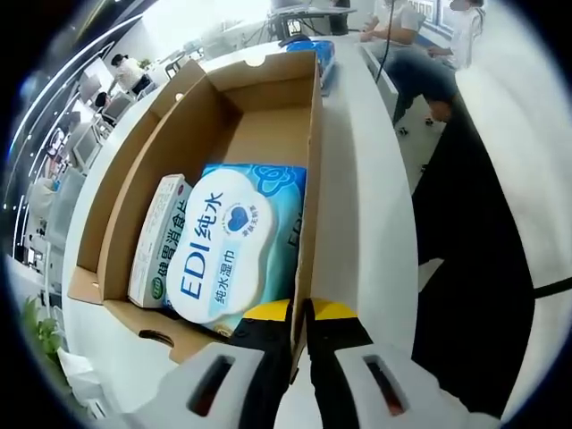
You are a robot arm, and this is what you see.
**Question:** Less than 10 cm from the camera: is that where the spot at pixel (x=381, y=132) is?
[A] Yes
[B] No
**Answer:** B

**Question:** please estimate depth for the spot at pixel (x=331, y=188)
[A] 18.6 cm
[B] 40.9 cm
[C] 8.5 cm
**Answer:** A

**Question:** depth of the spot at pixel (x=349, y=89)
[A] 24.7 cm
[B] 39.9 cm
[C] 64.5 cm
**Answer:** A

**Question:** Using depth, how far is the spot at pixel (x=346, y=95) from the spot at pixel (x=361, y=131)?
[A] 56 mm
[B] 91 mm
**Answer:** B

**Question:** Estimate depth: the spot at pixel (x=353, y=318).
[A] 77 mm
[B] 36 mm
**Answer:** A

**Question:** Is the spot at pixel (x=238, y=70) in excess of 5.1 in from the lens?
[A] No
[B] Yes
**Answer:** B

